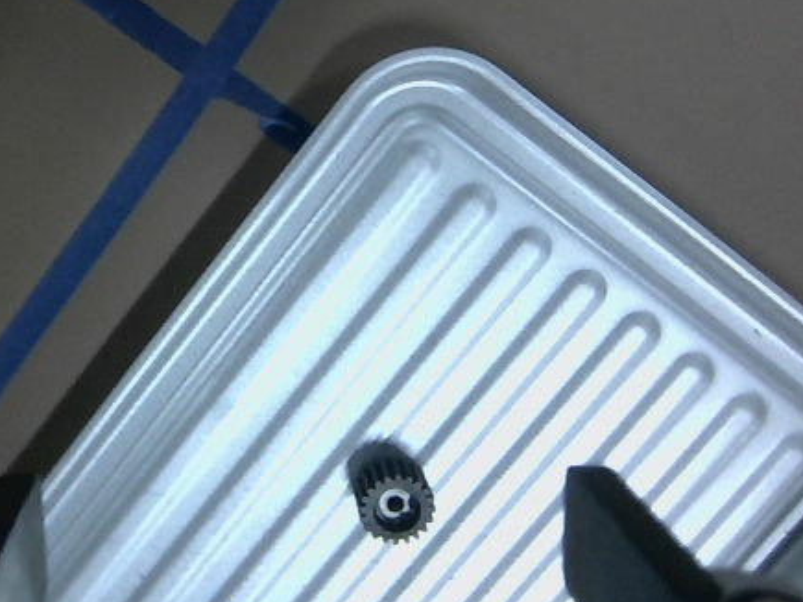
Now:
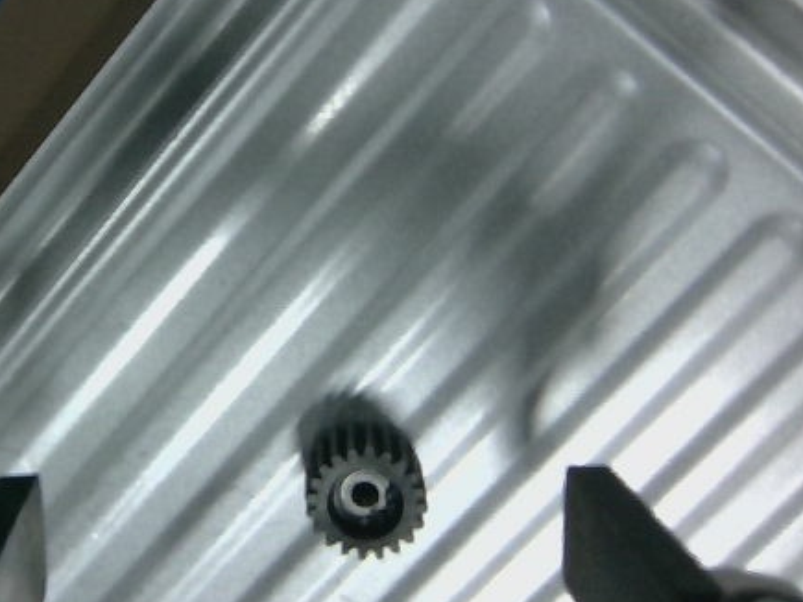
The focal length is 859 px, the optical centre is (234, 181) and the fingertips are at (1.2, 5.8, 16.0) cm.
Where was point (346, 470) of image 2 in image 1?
[383, 489]
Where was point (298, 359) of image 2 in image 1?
[346, 419]
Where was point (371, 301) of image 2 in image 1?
[391, 381]
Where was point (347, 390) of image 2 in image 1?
[379, 438]
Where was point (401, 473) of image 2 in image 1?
[418, 489]
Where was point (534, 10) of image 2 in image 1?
[484, 195]
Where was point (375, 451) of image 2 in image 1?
[401, 476]
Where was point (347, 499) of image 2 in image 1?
[384, 508]
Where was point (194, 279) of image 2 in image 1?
[275, 374]
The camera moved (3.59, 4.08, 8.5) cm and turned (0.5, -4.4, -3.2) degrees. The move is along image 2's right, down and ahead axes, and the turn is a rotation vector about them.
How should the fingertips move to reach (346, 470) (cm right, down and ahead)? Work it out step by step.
In image 1: (383, 489)
Lens distortion: small
Corrected for the turn = (383, 489) rotated by (-0.5, 4.4, 3.2) degrees = (434, 512)
Disparity in x = 434 - 346 = 88 px
Pixels from centre = 434 - 234 = 200 px
Depth = (focal length × move right - pixels from centre × move ahead) / disparity = (859 × 3.59 - 200 × 8.5) / 88 = (3083.81 - 1700) / 88 = 1383.81 / 88 = 15.7 cm
Right of the camera = (x - centre x) × depth / focal length = (346 - 234) × 15.7 / 859 = 2.0 cm
Down from the camera = (y - centre y) × depth / focal length = (470 - 181) × 15.7 / 859 = 5.3 cm
Offset = (right, down, depth) - fingertips = (2.0, 5.3, 15.7) - (1.2, 5.8, 16.0) = (0.8, -0.5, -0.3) cm
Between the fingers? yes
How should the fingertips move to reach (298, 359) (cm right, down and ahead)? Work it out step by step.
In image 1: (346, 419)
Lens distortion: small
Corrected for the turn = (346, 419) rotated by (-0.5, 4.4, 3.2) degrees = (400, 438)
Disparity in x = 400 - 298 = 102 px
Pixels from centre = 400 - 234 = 166 px
Depth = (focal length × move right - pixels from centre × move ahead) / disparity = (859 × 3.59 - 166 × 8.5) / 102 = (3083.81 - 1411) / 102 = 1672.81 / 102 = 16.4 cm
Right of the camera = (x - centre x) × depth / focal length = (298 - 234) × 16.4 / 859 = 1.2 cm
Down from the camera = (y - centre y) × depth / focal length = (359 - 181) × 16.4 / 859 = 3.4 cm
Offset = (right, down, depth) - fingertips = (1.2, 3.4, 16.4) - (1.2, 5.8, 16.0) = (0.0, -2.4, 0.4) cm
Between the fingers? no
